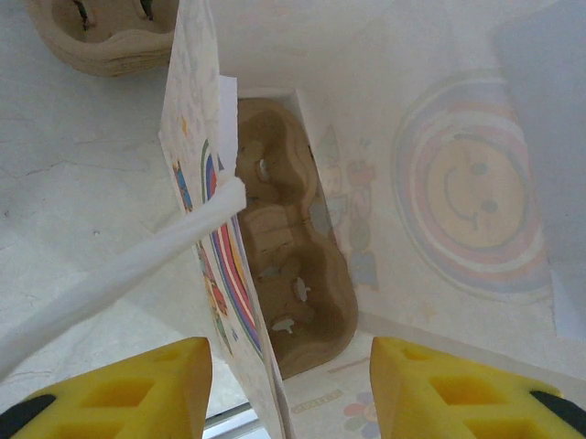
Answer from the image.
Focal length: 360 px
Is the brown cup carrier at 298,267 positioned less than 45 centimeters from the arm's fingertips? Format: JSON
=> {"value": true}
